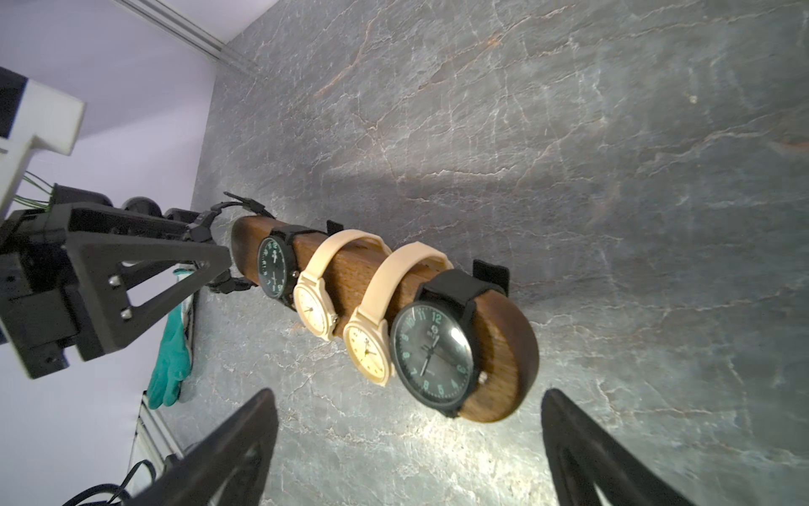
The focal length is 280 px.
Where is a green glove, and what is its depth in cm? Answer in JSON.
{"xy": [172, 367], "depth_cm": 46.2}
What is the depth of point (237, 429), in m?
0.08
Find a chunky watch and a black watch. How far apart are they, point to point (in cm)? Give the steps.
Chunky watch: pixel (313, 301), depth ≈ 15.7 cm
Black watch: pixel (434, 338), depth ≈ 11.0 cm
Gap in the image plane ≈ 6.3 cm
Depth gap = 15.7 - 11.0 = 4.7 cm
Straight-line distance = √(gap in the image plane² + depth gap²) = √(6.3² + 4.7²) = 7.9 cm
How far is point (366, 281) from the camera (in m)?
0.14
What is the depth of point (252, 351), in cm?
36.3
